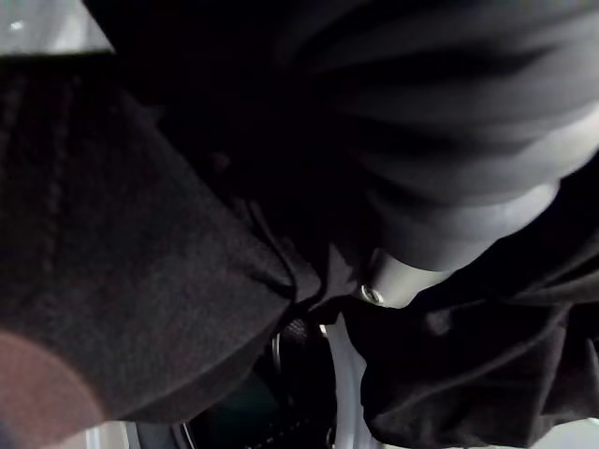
Q: Pick the nearer of the point at (371, 296) and the point at (20, 99). Format: JSON
A: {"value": "point at (20, 99)"}
Q: what is distance of the point at (460, 220) to the camera
Give it in millimetres. No need to be exact. Format: JSON
A: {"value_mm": 83}
Q: Distance from the point at (69, 176) to the point at (226, 389)? Give it in millimetres. No need to be exact. Format: JSON
A: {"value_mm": 85}
Q: How far does the camera sit from the point at (69, 176)? Give it in millimetres. No need to be exact. Format: JSON
A: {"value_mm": 76}
Q: Give the depth of the point at (136, 176) relative to the camera. Give it in millimetres. No need to be exact. Format: JSON
A: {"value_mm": 85}
